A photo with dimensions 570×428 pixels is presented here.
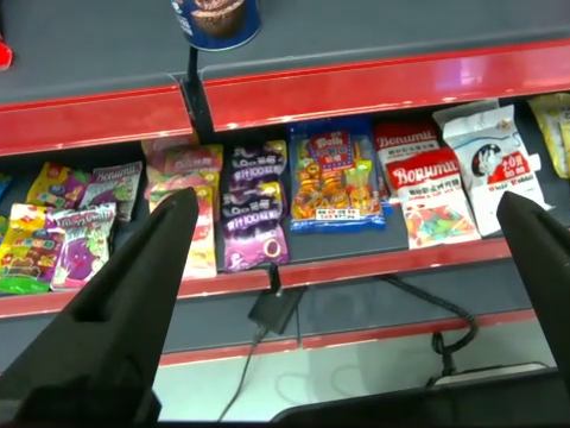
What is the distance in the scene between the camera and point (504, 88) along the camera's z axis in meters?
0.302

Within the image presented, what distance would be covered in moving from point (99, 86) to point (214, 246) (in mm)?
417

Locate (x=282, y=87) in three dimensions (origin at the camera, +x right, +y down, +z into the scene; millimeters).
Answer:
(-1, -97, 300)

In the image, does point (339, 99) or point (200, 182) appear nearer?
point (339, 99)

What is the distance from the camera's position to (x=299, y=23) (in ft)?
1.056

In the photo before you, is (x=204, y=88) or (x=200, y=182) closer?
(x=204, y=88)

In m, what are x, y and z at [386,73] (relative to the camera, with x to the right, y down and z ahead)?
(0.079, -0.108, 0.294)

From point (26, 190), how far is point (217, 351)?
57.0 centimetres

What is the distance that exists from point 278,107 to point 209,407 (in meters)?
1.031

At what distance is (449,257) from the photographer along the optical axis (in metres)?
0.659

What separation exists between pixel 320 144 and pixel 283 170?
0.276ft

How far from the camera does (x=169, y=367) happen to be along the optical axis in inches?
45.00

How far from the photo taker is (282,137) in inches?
30.10

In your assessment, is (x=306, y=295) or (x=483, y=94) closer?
(x=483, y=94)

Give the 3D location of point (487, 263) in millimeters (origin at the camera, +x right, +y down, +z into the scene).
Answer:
(558, 136, 1018)

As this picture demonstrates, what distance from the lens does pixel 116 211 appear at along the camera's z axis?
2.489ft

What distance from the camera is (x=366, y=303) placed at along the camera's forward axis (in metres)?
1.023

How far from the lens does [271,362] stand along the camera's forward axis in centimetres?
112.8

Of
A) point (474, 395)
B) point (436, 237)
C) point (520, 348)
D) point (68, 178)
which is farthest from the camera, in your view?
point (520, 348)

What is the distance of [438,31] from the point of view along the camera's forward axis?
0.298 metres

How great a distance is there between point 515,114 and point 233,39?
682 mm

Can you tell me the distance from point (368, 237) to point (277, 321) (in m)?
0.428

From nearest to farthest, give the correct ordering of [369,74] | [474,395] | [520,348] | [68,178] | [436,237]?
1. [474,395]
2. [369,74]
3. [436,237]
4. [68,178]
5. [520,348]
